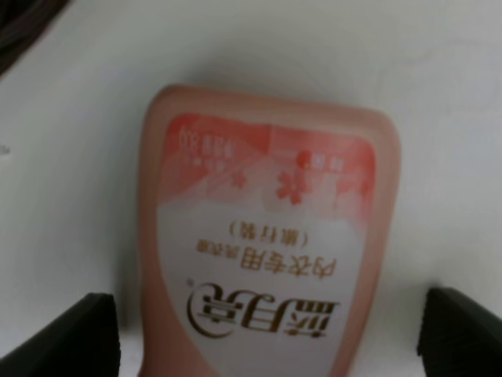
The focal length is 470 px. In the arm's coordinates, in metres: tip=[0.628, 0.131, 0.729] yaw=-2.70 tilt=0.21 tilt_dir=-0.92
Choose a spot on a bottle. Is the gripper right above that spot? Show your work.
Bottle: pixel (267, 194)
Where the gripper would land: (268, 308)
Offset right in the image ≈ 0.001 m
Offset up in the image ≈ 0.036 m
Image right, in the arm's axes = (cos(yaw), sin(yaw)) = (cos(-2.70), sin(-2.70)) = (-0.904, -0.427)
Image up, in the arm's axes = (-sin(yaw), cos(yaw)) = (0.427, -0.904)
Move = offset right * image right + offset up * image up = 0.001 * (-0.904, -0.427) + 0.036 * (0.427, -0.904) = (0.014, -0.033) m
Target = tip + move = (0.628, 0.131) + (0.014, -0.033) = (0.642, 0.098) m
Distance to move = sqrt(0.014^2 + (-0.033)^2) = 0.036 m
Lined up (within 0.02 m)? 0.036 >= 0.02, so no
